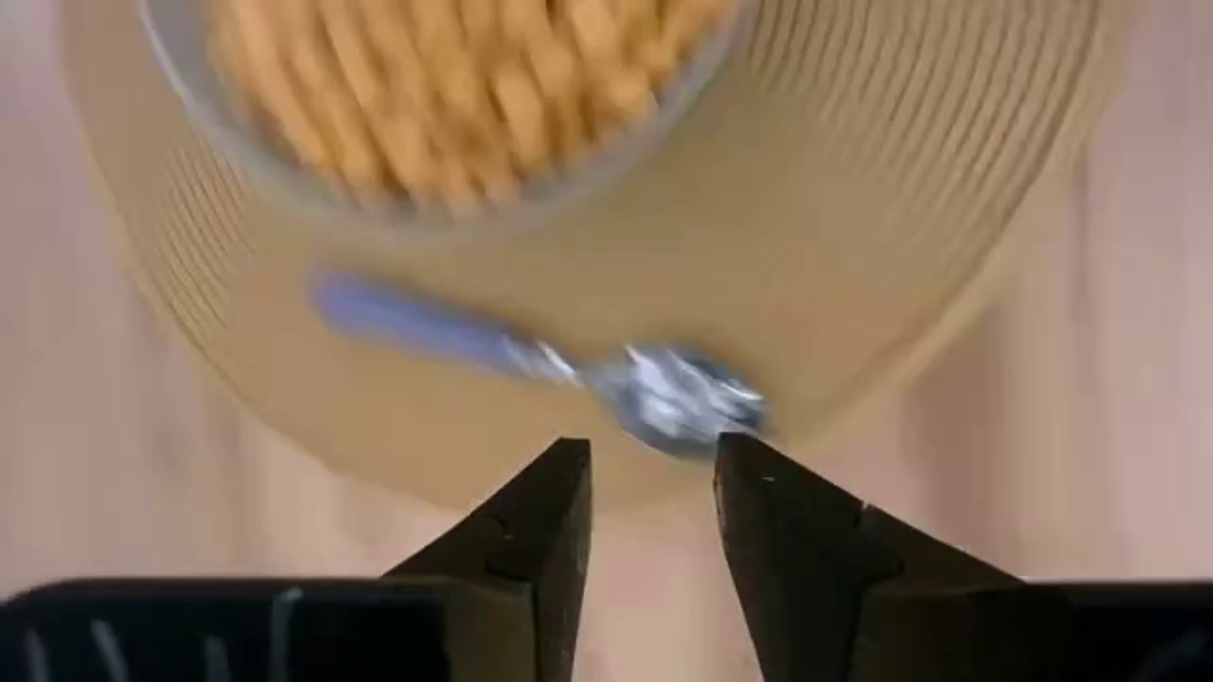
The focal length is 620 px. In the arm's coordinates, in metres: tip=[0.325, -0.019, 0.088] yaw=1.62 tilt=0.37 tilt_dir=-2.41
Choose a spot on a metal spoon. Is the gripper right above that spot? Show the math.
Metal spoon: at (561, 364)
Where the gripper would land: (699, 385)
Error right in the picture ≈ -0.047 m
Error up in the picture ≈ 0.003 m
Picture right, in the arm's axes = (cos(yaw), sin(yaw)) = (cos(1.62), sin(1.62)) = (-0.049, 0.999)
Picture up, in the arm's axes = (-sin(yaw), cos(yaw)) = (-0.999, -0.049)
Move = error right · picture right + error up · picture up = -0.047 · (-0.049, 0.999) + 0.003 · (-0.999, -0.049) = (-0.001, -0.047) m
Goal = tip + move = (0.325, -0.019) + (-0.001, -0.047) = (0.324, -0.066) m
Length of the move = √((-0.001)² + (-0.047)²) = 0.047 m
Lined up (within 0.02 m)? 0.047 ≥ 0.02, so no
